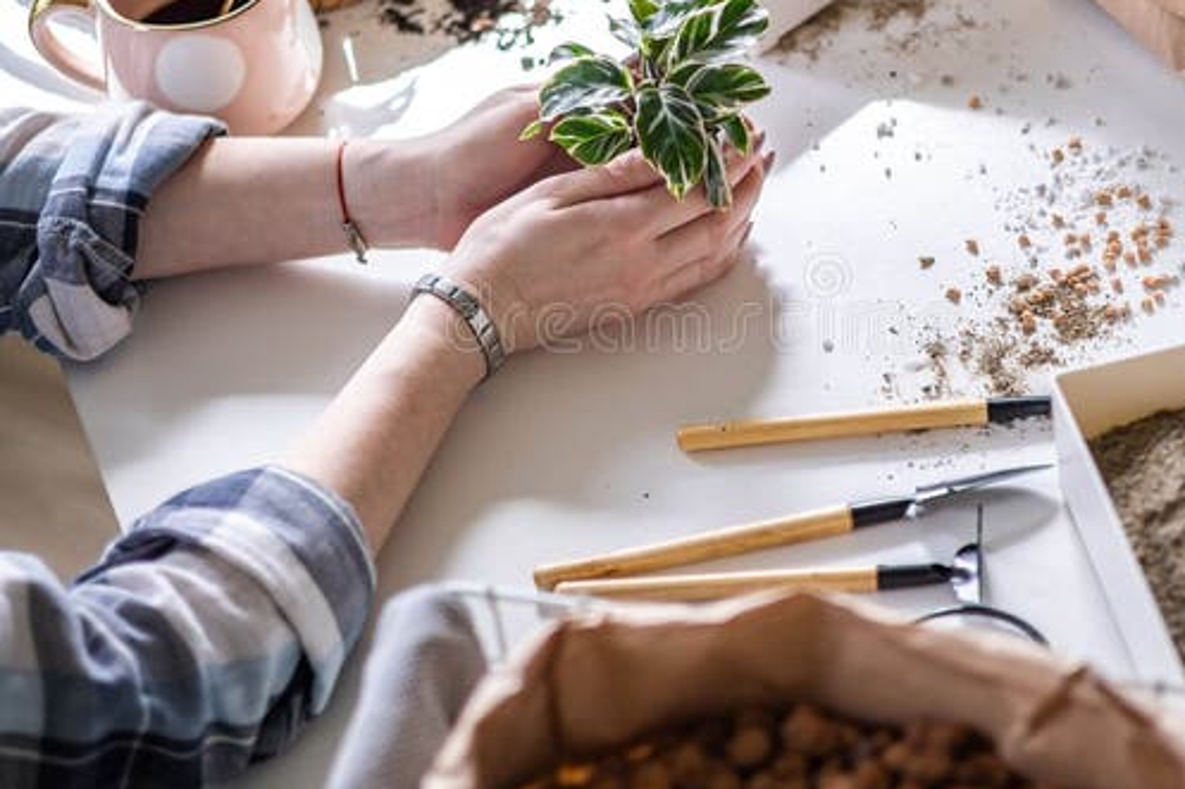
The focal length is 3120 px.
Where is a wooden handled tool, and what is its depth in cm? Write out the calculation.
Location: (776, 527)
Opposite edges: (532, 580), (1043, 470)
Apparent size = √((1043 - 532)² + (580 - 470)²) = 523 px
Physical size ≈ 20.5 cm
Depth = focal length × physical size / apparent size = 3120 × 20.5 / 523 = 122.3 cm
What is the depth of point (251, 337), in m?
1.377
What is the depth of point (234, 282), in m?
1.405
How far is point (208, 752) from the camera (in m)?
1.162
